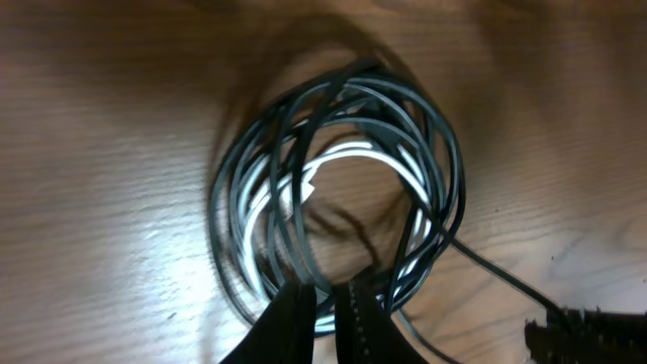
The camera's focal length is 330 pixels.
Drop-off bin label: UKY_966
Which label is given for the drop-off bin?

The drop-off bin's label is UKY_966.

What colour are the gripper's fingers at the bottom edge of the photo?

The gripper's fingers are black.

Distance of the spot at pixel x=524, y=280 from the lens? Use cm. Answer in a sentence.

It's 28.2 centimetres away.

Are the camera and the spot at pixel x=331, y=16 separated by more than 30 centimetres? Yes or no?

no

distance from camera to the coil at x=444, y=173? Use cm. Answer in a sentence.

It's about 21.0 centimetres away.

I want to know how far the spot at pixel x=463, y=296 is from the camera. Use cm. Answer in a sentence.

Its depth is about 25.6 centimetres.

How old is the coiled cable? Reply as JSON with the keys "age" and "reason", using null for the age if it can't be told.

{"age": null, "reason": "The photo can't show how old the cable is."}

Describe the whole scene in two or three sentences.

A loosely coiled bundle of dark and light cable lies on a wooden surface. The tips of the gripper's fingers reach in from the bottom edge, and light reflects off the surface on the left.

